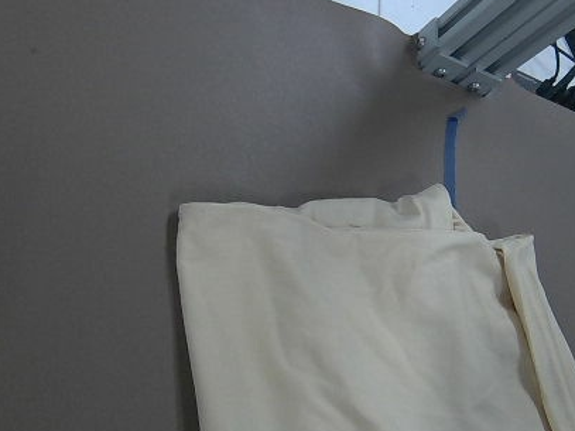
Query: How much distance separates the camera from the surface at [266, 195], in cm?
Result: 39.0 cm
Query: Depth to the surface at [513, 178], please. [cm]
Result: 50.0 cm
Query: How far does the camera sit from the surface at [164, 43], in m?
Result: 0.393 m
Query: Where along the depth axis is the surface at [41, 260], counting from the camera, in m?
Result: 0.315 m
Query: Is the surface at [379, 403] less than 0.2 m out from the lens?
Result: No
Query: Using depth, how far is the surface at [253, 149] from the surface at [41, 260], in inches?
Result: 5.5 in
